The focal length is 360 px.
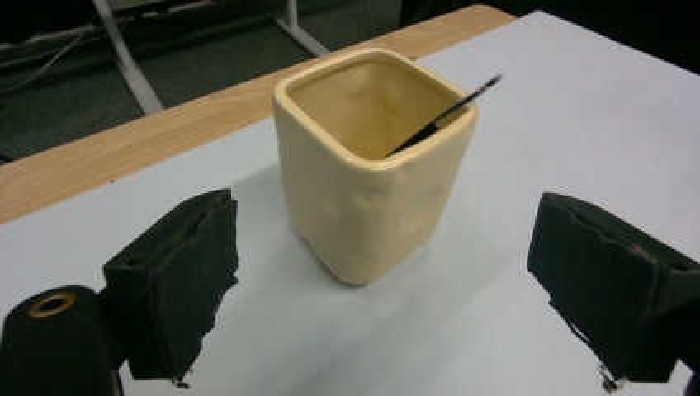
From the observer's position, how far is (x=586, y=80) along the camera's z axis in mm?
410

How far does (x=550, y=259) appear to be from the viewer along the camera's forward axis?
0.088 meters

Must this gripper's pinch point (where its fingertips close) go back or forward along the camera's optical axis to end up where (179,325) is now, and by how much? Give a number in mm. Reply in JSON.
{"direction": "back", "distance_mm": 45}

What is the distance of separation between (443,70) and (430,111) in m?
0.236

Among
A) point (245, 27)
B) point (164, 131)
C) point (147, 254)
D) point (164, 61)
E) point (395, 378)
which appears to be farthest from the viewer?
point (245, 27)

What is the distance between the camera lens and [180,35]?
5.546ft

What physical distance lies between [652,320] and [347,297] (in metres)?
0.177

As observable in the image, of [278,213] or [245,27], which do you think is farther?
[245,27]

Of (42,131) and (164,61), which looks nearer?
(42,131)

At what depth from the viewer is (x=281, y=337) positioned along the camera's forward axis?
0.209 metres

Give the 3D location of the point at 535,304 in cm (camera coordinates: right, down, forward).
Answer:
(12.0, 6.8, 23.0)

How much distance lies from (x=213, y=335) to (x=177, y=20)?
2.000 m

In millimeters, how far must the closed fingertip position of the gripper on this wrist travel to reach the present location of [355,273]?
105

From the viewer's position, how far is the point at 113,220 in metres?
0.258

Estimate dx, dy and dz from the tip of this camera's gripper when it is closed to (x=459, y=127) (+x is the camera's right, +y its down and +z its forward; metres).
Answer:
(0.041, -0.040, 0.051)

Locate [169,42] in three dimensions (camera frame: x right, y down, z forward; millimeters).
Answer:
(-839, -726, 1652)

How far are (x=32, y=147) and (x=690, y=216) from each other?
164.0cm

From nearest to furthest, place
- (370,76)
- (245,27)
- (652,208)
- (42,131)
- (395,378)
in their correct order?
1. (395,378)
2. (370,76)
3. (652,208)
4. (42,131)
5. (245,27)

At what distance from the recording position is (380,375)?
0.198 meters

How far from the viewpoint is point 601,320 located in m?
0.073

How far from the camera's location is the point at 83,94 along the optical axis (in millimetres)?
1391

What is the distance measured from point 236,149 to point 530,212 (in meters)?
0.248

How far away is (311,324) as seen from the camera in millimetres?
215

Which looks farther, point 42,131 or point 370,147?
point 42,131

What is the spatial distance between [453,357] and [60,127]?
61.47 inches

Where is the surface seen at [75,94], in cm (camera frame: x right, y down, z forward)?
(-107.5, -40.5, 139.0)

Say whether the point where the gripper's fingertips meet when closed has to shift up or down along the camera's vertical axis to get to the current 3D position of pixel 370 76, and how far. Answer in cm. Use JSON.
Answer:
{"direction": "up", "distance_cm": 8.2}
